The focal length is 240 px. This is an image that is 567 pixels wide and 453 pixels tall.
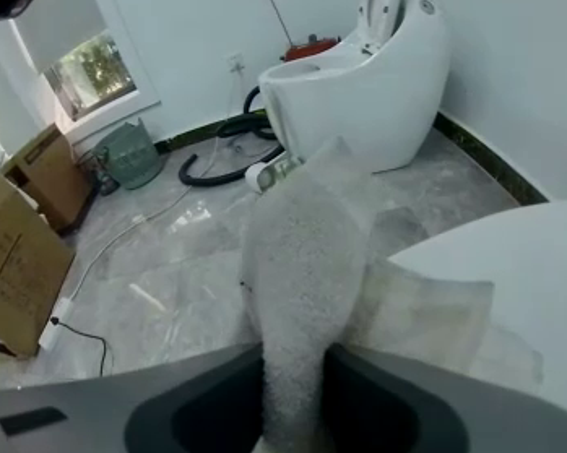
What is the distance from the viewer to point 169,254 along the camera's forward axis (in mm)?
879

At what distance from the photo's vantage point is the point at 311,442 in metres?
0.09

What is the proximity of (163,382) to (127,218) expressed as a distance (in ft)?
4.27

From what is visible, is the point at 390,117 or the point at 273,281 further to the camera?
the point at 390,117

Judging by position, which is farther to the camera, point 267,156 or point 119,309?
point 267,156

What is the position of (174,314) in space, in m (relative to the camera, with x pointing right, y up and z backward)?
(-0.332, -0.265, -0.693)

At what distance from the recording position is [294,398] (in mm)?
88

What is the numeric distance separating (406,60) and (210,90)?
1.16 metres

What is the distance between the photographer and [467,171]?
791mm

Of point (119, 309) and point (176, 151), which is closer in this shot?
point (119, 309)

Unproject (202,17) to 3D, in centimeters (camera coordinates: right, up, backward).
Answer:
(-45.2, 112.2, -105.3)

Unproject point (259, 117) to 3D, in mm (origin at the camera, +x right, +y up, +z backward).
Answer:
(-136, 588, -1260)

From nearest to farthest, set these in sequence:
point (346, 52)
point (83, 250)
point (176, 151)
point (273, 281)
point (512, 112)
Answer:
point (273, 281) → point (512, 112) → point (346, 52) → point (83, 250) → point (176, 151)

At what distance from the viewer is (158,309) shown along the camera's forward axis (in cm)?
71.9

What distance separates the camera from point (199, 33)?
3.643 feet

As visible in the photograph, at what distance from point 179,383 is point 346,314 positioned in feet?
0.22

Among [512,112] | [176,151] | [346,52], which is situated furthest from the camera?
[176,151]

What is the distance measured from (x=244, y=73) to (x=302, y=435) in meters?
1.57

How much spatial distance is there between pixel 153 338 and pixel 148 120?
1370mm

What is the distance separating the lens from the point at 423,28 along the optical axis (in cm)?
50.2

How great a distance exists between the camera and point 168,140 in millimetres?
1505

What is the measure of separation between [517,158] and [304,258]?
94.4 centimetres

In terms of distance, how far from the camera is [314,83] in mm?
650
